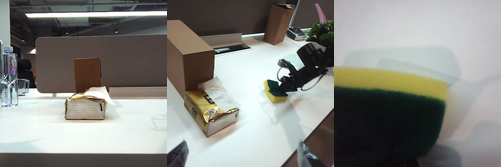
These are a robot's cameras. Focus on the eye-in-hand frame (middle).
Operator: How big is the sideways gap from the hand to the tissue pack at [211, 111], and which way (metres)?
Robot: 0.116 left
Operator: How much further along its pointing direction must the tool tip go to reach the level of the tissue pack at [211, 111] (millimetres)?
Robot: 264
